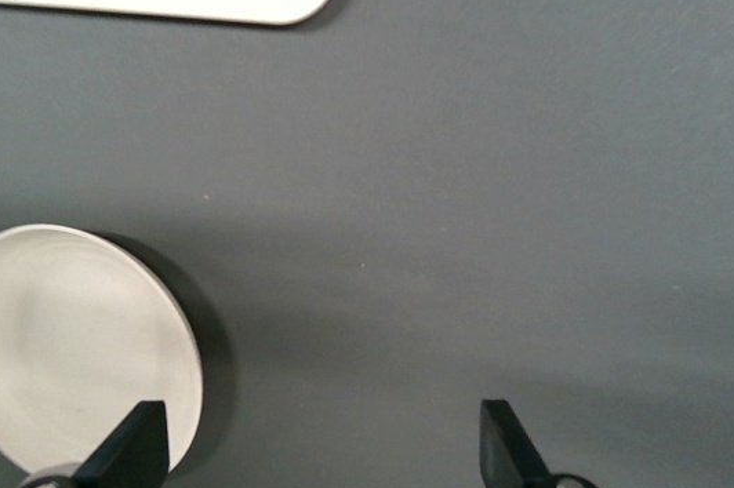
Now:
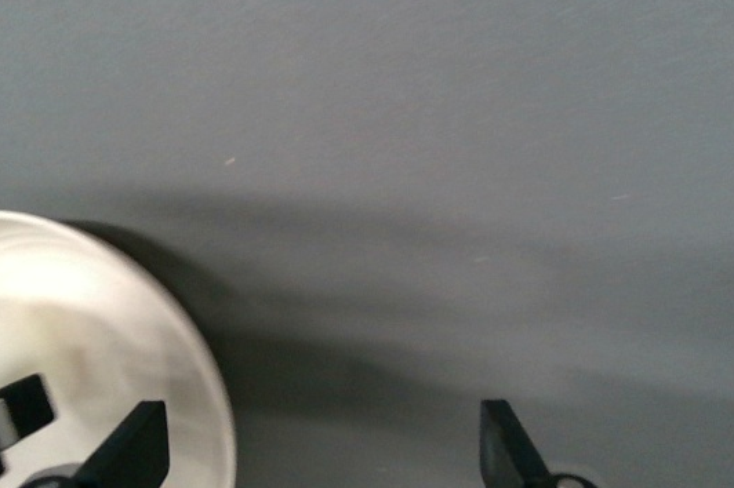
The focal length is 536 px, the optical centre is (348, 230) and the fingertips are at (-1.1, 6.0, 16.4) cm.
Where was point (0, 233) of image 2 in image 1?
[50, 238]
